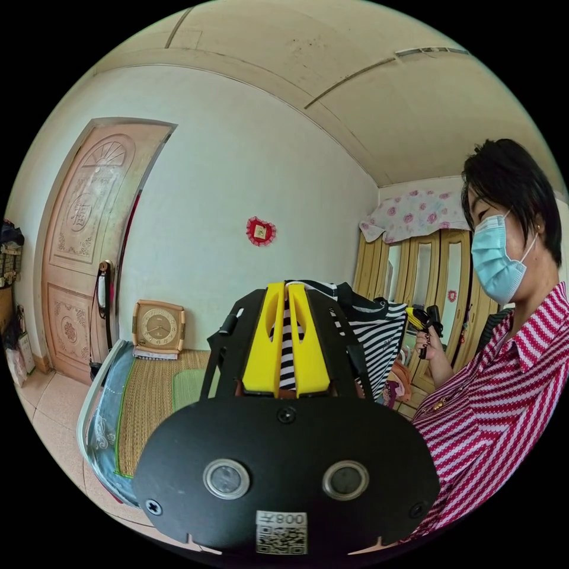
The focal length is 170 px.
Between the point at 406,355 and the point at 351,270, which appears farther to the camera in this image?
the point at 351,270

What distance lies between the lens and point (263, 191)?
1638 mm

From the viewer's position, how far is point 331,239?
7.570ft

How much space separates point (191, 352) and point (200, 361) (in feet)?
0.580

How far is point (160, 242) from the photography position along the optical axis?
1.160 m

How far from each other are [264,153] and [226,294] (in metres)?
1.678

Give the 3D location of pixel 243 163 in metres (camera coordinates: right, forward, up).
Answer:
(-0.468, 1.456, 1.371)

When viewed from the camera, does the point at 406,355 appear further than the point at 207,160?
Yes

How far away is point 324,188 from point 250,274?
168.0 cm

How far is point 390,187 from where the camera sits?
2.880 metres

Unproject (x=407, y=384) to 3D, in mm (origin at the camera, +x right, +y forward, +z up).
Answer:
(1340, 1385, -1046)

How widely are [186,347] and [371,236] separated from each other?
9.592ft

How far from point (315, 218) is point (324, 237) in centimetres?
30.7

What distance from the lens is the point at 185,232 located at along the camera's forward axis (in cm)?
127.3

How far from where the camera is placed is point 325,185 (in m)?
2.133

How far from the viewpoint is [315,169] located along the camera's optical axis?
6.569ft

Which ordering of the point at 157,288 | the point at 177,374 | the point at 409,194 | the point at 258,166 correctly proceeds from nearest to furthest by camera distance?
the point at 177,374
the point at 157,288
the point at 258,166
the point at 409,194

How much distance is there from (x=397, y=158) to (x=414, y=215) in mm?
1371

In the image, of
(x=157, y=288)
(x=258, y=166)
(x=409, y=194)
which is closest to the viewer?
(x=157, y=288)

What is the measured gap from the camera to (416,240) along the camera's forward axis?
6.105ft

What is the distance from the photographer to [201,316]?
1447 millimetres

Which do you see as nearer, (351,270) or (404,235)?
(404,235)

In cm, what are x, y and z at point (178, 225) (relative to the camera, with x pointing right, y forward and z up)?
(-96.9, 122.7, 57.5)
